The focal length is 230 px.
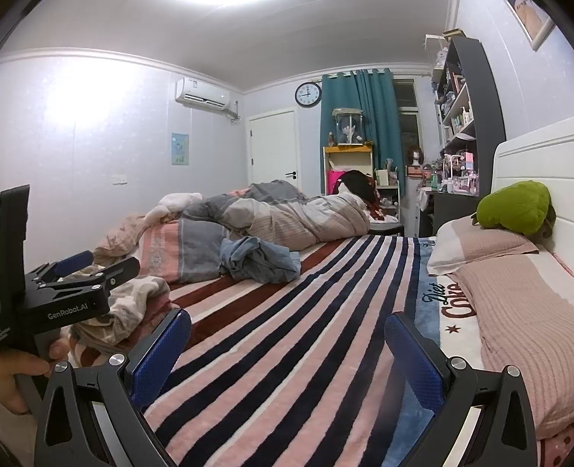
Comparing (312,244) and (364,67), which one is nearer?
(312,244)

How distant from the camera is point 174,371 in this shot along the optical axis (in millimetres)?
330

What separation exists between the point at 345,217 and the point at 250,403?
1.072 metres

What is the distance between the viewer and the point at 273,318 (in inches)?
21.24

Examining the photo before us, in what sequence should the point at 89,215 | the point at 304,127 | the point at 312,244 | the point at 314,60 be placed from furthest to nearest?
the point at 304,127 → the point at 314,60 → the point at 89,215 → the point at 312,244

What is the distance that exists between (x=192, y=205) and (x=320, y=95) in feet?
9.558

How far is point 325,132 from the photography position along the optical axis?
2937mm

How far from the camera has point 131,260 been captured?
0.172 metres

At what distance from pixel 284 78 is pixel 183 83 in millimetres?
1610

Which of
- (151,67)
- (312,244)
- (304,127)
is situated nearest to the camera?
(312,244)

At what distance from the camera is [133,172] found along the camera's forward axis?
6.656 ft

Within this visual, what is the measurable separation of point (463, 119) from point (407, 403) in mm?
1936

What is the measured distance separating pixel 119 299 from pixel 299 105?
11.530 feet

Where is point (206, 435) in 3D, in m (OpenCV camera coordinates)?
(-0.110, 0.274, 0.212)

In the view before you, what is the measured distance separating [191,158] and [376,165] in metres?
2.393

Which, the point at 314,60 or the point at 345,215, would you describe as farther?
the point at 314,60

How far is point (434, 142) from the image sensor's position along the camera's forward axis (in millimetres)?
2393

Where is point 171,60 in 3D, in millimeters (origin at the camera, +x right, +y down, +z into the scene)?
(-1470, -2262, 2094)

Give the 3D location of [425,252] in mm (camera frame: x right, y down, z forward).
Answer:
(659, 83, 965)

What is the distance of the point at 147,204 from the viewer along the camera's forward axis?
7.290 ft

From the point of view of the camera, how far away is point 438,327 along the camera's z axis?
423 millimetres

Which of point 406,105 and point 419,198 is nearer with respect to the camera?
point 419,198

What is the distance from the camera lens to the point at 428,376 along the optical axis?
0.216 feet
